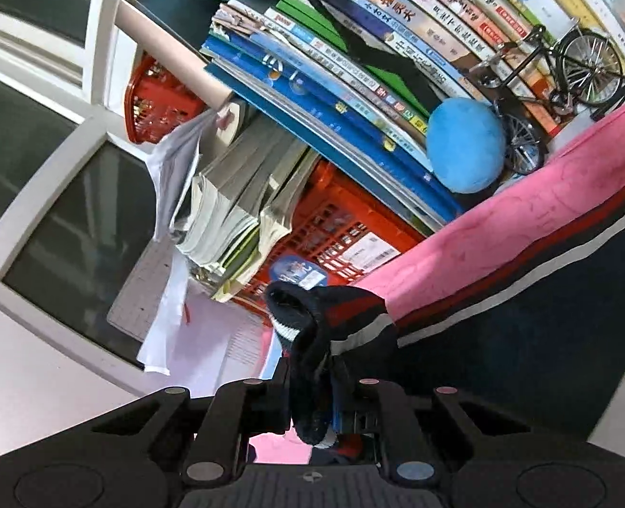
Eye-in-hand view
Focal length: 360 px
Query: How much more distant from the viewpoint is the spot at pixel 133,344 than the spot at pixel 613,340?
a. 40 centimetres
b. 28 centimetres
Result: a.
Query: How much more distant from the viewpoint is the spot at pixel 79,228 than the spot at pixel 483,254?
a. 51 centimetres
b. 30 centimetres
Result: b.
Query: How much more distant from the viewpoint is the spot at pixel 520,228 than the spot at pixel 163,412?
a. 33 centimetres
b. 16 centimetres
c. 4 centimetres
d. 8 centimetres
Result: b.
Query: Let me know the depth of the spot at pixel 57,285.
a. 11 centimetres
b. 23 centimetres
c. 50 centimetres
d. 105 centimetres
Result: c.
Query: Estimate the distance that separates the spot at pixel 163,412 and the spot at pixel 79,228.
a. 63 centimetres
b. 29 centimetres
c. 14 centimetres
d. 6 centimetres
Result: a.
